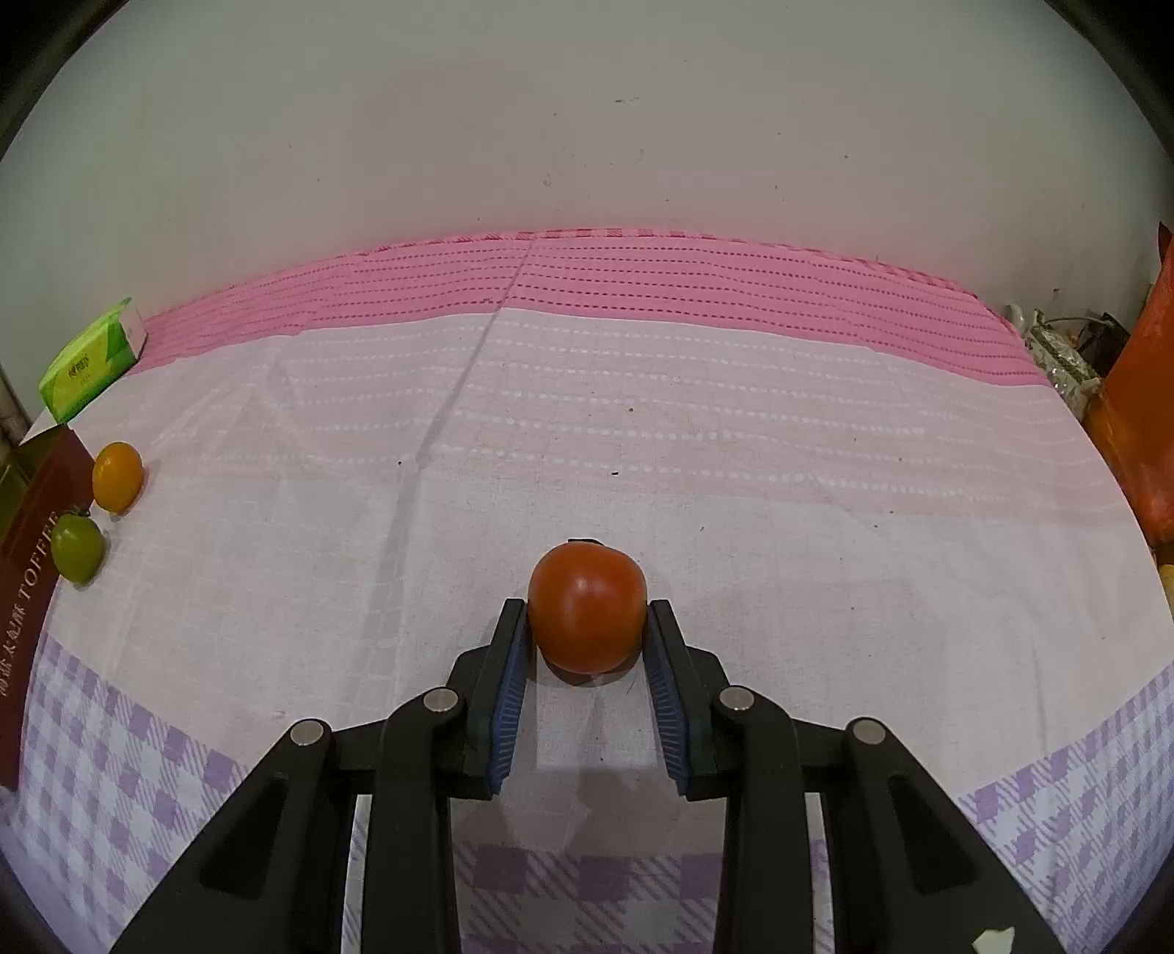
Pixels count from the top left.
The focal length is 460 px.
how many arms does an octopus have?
An octopus has eight arms.

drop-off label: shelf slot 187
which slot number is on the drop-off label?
The label says slot 187.

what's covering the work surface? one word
Tablecloth

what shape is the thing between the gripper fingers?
It's roundish, close to a ball.

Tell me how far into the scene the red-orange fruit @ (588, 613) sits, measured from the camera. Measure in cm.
10.3 cm

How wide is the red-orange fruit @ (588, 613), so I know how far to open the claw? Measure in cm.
3.0 cm

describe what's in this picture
A black two-finger gripper holds a round red-orange fruit over a pink, white and purple cloth, with two smaller fruits, a dark red box and a green pack off to the left.

